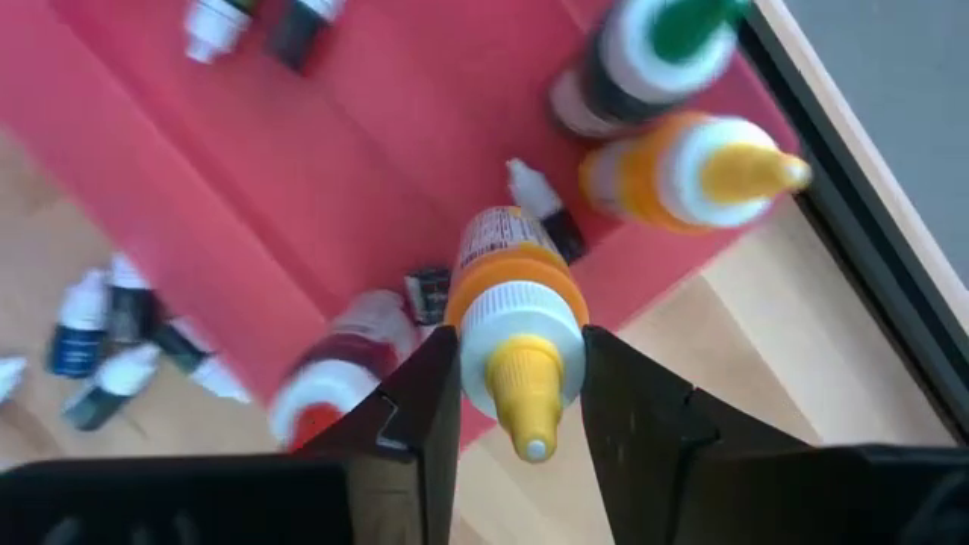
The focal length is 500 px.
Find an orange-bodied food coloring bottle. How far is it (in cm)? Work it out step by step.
Position in the image: (517, 327)
Endpoints: (455, 330), (582, 338)
Span in the image = √((582 - 455)² + (338 - 330)²) = 127 px
Actual span ≈ 2.6 cm
Depth = focal length · actual span / span in the image = 500 · 2.6 / 127 = 10.2 cm
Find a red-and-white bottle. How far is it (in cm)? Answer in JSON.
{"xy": [336, 371], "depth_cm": 13.4}
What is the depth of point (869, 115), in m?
0.22
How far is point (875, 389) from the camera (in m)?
0.24
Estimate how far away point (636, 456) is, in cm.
7.9
